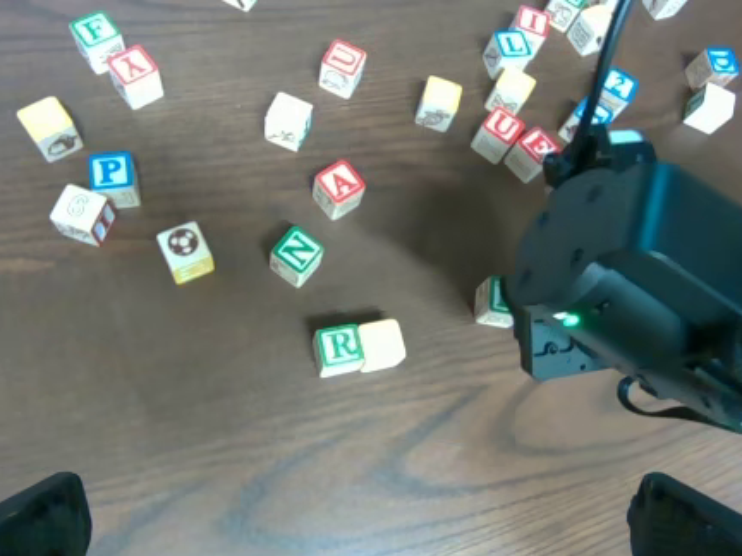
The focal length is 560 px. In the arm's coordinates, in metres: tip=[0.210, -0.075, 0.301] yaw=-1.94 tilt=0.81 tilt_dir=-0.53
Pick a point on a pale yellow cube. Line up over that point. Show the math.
Pale yellow cube: at (378, 333)
Where the gripper would land: (274, 506)
Error right in the image ~ 0.066 m
Error up in the image ~ 0.119 m
Image right, in the arm's axes = (cos(yaw), sin(yaw)) = (cos(-1.94), sin(-1.94)) = (-0.361, -0.933)
Image up, in the arm's axes = (-sin(yaw), cos(yaw)) = (0.933, -0.361)
Move = error right * image right + error up * image up = 0.066 * (-0.361, -0.933) + 0.119 * (0.933, -0.361) = (0.087, -0.105) m
Target = tip + move = (0.210, -0.075) + (0.087, -0.105) = (0.297, -0.180) m
Distance to move = sqrt(0.087**2 + (-0.105)**2) = 0.136 m
Lined up before moving (within 0.02 m)? 0.136 >= 0.02, so no
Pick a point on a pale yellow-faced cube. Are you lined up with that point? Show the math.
Pale yellow-faced cube: at (43, 117)
Where the gripper would land: (274, 506)
Error right in the image ~ -0.187 m
Error up in the image ~ 0.267 m
Image right, in the arm's axes = (cos(yaw), sin(yaw)) = (cos(-1.94), sin(-1.94)) = (-0.361, -0.933)
Image up, in the arm's axes = (-sin(yaw), cos(yaw)) = (0.933, -0.361)
Move = error right * image right + error up * image up = -0.187 * (-0.361, -0.933) + 0.267 * (0.933, -0.361) = (0.317, 0.078) m
Target = tip + move = (0.210, -0.075) + (0.317, 0.078) = (0.527, 0.003) m
Distance to move = sqrt(0.317**2 + 0.078**2) = 0.326 m
Lined up (within 0.02 m)? 0.326 >= 0.02, so no
